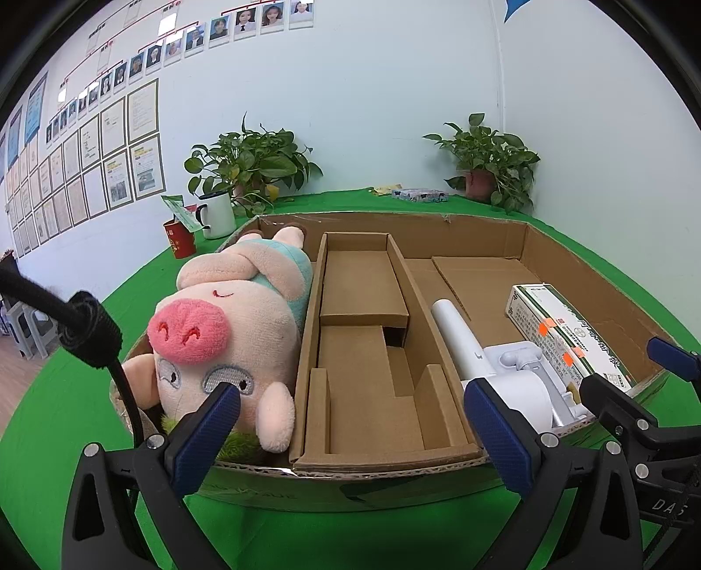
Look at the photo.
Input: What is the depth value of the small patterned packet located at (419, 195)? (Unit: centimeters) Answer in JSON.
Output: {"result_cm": 82.4}
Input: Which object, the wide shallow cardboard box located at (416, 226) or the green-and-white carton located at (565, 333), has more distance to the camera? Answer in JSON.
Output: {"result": "wide shallow cardboard box"}
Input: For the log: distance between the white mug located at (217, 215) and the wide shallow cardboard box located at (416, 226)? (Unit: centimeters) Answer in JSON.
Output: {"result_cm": 45.9}
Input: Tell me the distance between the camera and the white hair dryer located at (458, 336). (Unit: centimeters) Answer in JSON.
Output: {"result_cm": 18.8}
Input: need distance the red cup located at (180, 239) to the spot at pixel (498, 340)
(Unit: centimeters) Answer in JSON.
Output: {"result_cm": 57.0}
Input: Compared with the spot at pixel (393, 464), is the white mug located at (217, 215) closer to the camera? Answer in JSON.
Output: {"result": false}
